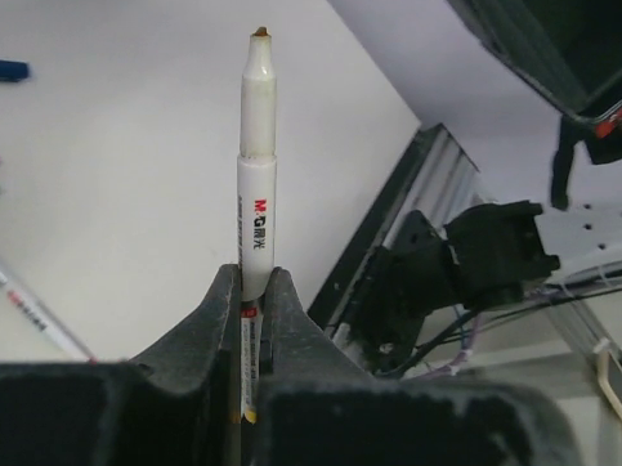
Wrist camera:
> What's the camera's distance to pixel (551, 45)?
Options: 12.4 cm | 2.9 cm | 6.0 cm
12.4 cm
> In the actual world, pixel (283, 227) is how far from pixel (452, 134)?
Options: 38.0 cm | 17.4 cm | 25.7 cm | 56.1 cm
38.0 cm
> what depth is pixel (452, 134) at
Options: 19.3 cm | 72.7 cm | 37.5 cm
72.7 cm
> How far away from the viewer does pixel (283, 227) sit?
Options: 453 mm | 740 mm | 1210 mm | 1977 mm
453 mm
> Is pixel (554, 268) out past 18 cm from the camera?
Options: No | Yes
Yes
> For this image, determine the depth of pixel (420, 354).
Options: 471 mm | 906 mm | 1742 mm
471 mm
